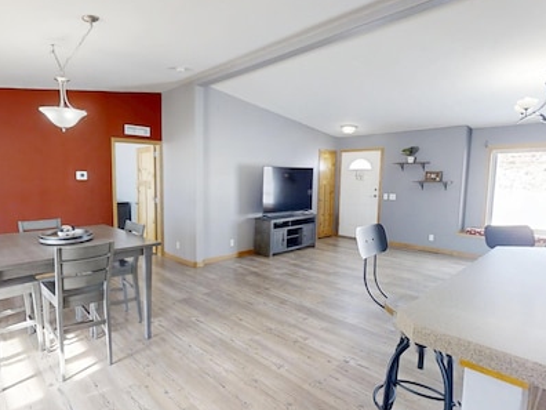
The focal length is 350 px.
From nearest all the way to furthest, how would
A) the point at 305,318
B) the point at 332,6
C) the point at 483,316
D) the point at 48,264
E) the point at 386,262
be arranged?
1. the point at 483,316
2. the point at 48,264
3. the point at 332,6
4. the point at 305,318
5. the point at 386,262

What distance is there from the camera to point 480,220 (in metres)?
6.63

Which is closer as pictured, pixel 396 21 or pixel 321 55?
pixel 396 21

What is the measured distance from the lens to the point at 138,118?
194 inches

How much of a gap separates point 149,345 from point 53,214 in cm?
258

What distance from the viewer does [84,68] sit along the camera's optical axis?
3470 millimetres

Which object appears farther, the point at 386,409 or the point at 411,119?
the point at 411,119

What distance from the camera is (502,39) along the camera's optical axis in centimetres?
348

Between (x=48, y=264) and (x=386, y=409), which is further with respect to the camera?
(x=48, y=264)

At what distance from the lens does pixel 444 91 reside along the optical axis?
493cm

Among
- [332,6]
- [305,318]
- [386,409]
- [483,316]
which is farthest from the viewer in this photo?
[305,318]

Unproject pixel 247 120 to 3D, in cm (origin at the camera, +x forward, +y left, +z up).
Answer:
(571, 46, 138)

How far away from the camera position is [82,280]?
224 cm

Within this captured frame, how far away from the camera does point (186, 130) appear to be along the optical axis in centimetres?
492

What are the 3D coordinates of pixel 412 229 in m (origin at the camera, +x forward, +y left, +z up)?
(7.06, -2.56, -0.47)

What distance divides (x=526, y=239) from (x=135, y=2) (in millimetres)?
3997

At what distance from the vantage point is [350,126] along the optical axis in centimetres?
659

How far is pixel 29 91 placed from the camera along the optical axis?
385 centimetres

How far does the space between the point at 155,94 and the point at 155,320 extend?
3530 mm

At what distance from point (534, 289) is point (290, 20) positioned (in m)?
2.64

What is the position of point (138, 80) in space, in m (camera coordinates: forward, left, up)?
(4.26, 1.75, 1.60)

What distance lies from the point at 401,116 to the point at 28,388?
241 inches

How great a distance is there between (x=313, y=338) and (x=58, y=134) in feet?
12.7
